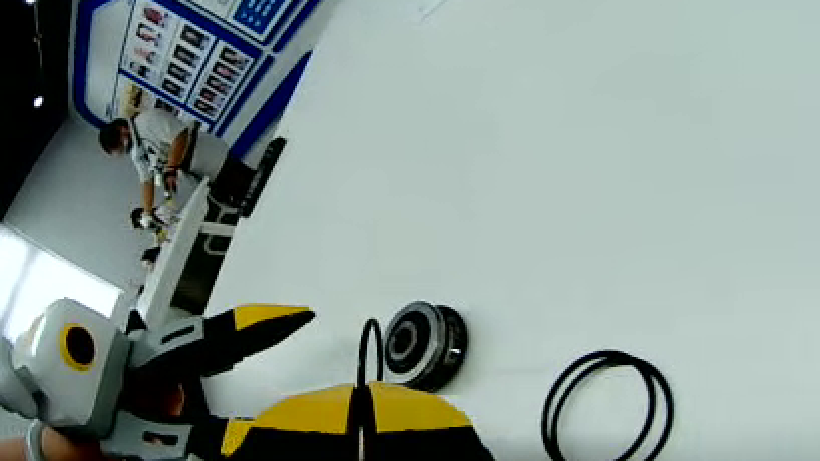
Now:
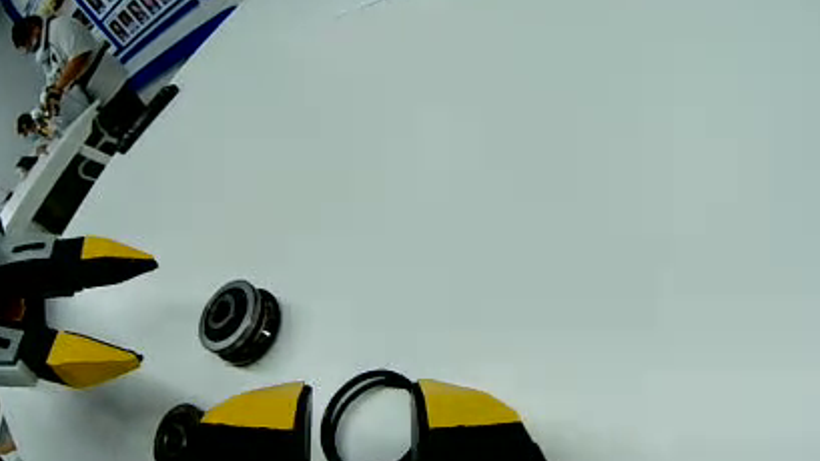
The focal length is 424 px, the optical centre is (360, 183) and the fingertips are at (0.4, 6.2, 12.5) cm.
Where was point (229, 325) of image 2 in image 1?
[415, 352]
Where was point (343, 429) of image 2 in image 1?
[565, 423]
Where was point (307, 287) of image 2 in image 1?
[487, 289]
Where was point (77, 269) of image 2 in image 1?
[233, 343]
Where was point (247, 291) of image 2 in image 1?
[426, 311]
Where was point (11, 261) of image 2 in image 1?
[161, 352]
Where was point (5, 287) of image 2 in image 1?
[159, 379]
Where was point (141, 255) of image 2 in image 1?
[295, 309]
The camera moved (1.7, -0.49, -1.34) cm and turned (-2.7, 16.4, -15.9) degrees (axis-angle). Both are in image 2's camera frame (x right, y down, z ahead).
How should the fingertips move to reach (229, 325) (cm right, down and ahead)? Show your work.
Match in image 1: (415, 352)
Lens distortion: too large to triangulate
Estimated depth ~ 19.1 cm
Right of the camera ~ -6.4 cm
Down from the camera ~ 6.9 cm
Offset = (right, down, depth) - fingertips = (-6.4, 6.9, 19.1) - (0.4, 6.2, 12.5) = (-6.8, 0.7, 6.6) cm
Is that point where the fingertips would close? no
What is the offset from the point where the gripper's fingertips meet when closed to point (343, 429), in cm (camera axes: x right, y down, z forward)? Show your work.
Match in image 1: (565, 423)
Lens distortion: too large to triangulate
Estimated depth ~ 14.6 cm
Right of the camera ~ -0.7 cm
Down from the camera ~ 9.6 cm
Offset = (right, down, depth) - fingertips = (-0.7, 9.6, 14.6) - (0.4, 6.2, 12.5) = (-1.1, 3.4, 2.1) cm
Is that point where the fingertips would close? no
